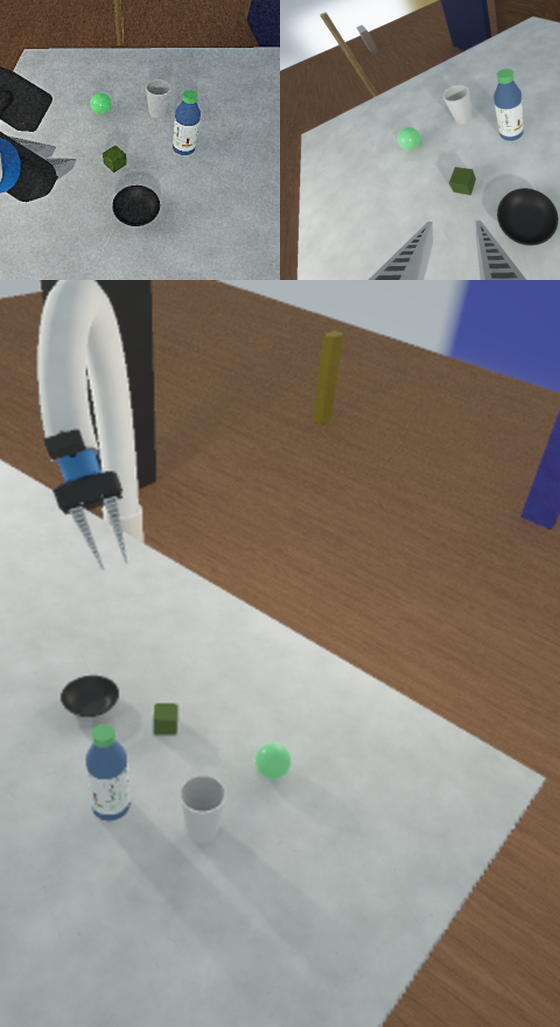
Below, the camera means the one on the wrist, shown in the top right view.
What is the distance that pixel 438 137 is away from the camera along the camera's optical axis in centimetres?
56.2

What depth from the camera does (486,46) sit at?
2.656ft

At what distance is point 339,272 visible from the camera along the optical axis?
1.386 ft

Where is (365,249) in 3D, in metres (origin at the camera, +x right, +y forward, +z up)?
(-0.099, 0.432, -0.206)

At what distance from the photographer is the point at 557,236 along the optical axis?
30.7 centimetres

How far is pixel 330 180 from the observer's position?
1.986ft

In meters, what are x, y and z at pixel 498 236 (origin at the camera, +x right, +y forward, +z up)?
(0.132, 0.344, -0.164)

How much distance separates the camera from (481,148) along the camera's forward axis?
0.482 meters

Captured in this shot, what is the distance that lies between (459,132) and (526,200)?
247 millimetres

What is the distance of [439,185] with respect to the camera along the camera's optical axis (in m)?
0.461

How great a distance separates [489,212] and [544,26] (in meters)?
0.774

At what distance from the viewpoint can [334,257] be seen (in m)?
0.448

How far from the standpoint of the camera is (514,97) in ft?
1.265

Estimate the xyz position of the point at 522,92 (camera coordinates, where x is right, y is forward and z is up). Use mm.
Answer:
(285, 559, 134)
